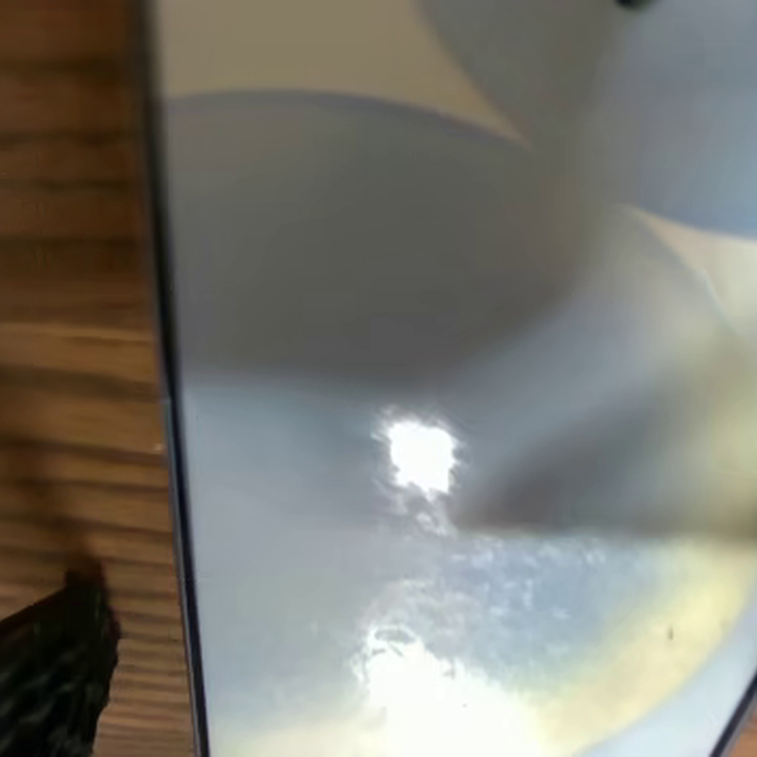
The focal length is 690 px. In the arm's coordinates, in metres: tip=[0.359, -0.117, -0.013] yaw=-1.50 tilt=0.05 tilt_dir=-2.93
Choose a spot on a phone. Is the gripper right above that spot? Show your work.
Phone: pixel (579, 240)
Where the gripper would land: (432, 621)
Gap right in the picture ~ 0.013 m
Gap up in the picture ~ 0.056 m
Picture right, in the arm's axes = (cos(yaw), sin(yaw)) = (cos(-1.50), sin(-1.50)) = (0.071, -0.997)
Picture up, in the arm's axes = (-sin(yaw), cos(yaw)) = (0.997, 0.071)
Move = gap right * picture right + gap up * picture up = 0.013 * (0.071, -0.997) + 0.056 * (0.997, 0.071) = (0.057, -0.009) m
Goal = tip + move = (0.359, -0.117) + (0.057, -0.009) = (0.416, -0.126) m
Distance to move = sqrt(0.057**2 + (-0.009)**2) = 0.058 m
Lined up (within 0.02 m)? 0.058 >= 0.02, so no
